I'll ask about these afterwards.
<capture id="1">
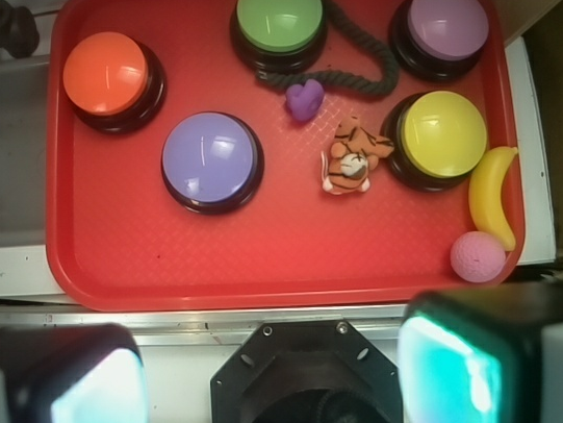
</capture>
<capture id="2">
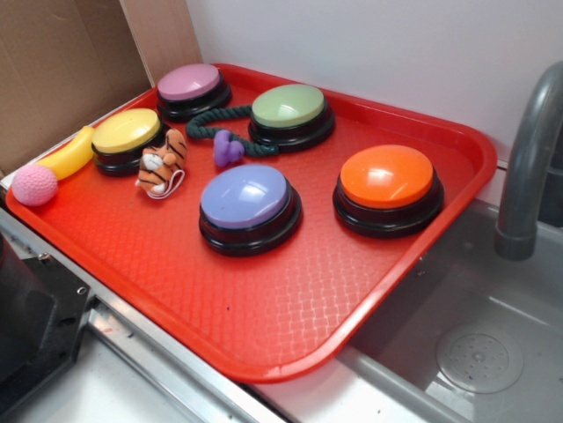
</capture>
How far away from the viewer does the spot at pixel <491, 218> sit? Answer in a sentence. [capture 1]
It's 11.2 inches away.
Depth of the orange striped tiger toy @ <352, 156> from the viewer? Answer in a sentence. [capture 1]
It's roughly 10.8 inches from the lens.
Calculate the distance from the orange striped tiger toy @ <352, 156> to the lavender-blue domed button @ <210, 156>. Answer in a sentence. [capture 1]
I get 4.4 inches.
